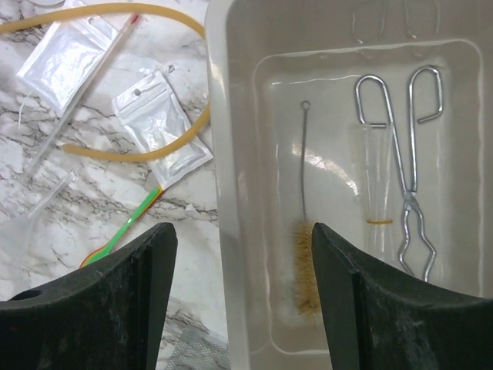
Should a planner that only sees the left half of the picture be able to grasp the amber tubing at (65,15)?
Yes.
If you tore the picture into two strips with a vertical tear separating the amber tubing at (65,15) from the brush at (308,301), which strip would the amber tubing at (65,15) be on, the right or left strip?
Left.
